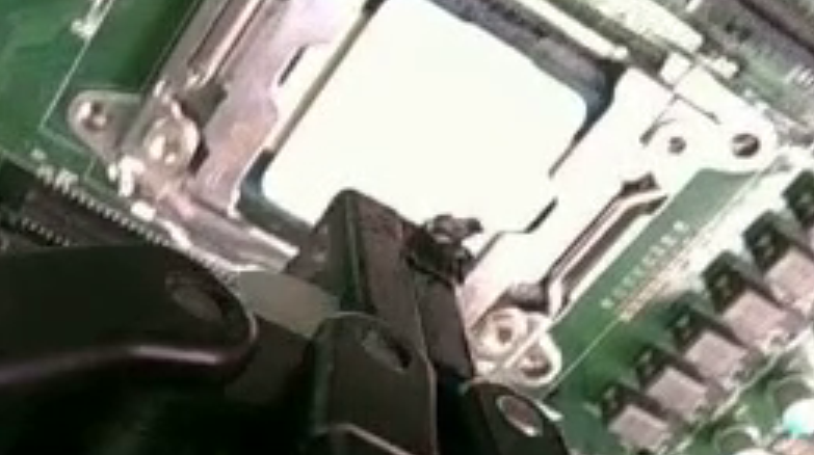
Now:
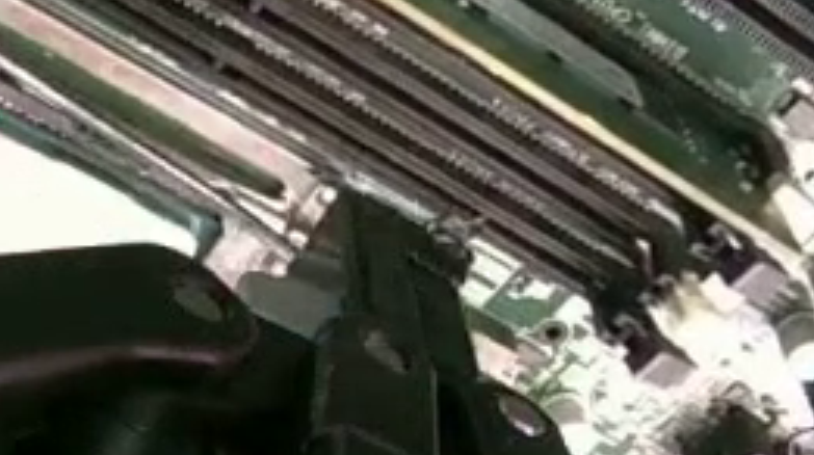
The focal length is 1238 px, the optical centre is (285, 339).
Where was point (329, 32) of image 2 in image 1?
out of view
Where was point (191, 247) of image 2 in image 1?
[580, 116]
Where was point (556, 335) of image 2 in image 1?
out of view
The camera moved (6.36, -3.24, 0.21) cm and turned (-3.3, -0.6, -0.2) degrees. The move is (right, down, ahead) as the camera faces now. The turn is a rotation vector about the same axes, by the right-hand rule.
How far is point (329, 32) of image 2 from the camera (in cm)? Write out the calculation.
Match in image 1: out of view, so can't triangulate
Depth: about 17.2 cm
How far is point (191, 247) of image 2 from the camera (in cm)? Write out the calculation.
Match in image 1: (580, 116)
Lens distortion: small
Without the rotation = (580, 116) rotated by (3.3, 0.6, 0.2) degrees = (598, 42)
Disparity in x = 598 - 191 = 407 px
Pixels from centre = 598 - 285 = 313 px
Depth = (focal length * move right - pixels from centre * move ahead) / disparity = (1238 * 6.36 - 313 * 0.21) / 407 = (7873.68 - 65.73) / 407 = 7807.95 / 407 = 19.2 cm
